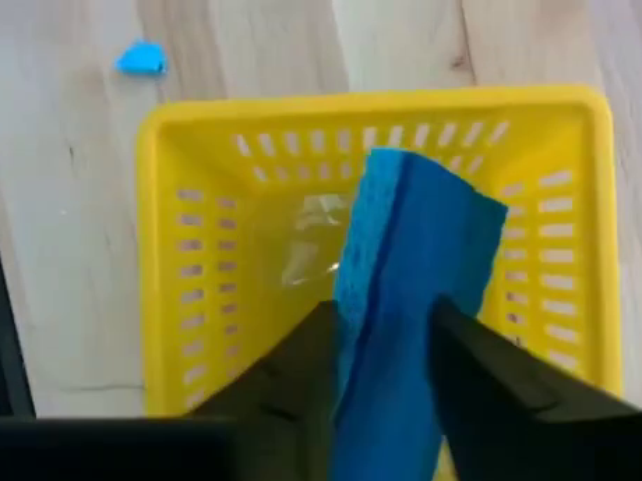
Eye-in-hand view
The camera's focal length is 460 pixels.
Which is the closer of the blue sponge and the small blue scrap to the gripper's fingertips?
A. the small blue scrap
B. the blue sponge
B.
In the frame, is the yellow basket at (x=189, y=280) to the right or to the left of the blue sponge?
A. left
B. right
A.
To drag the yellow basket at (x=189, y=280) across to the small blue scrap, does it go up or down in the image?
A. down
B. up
B.
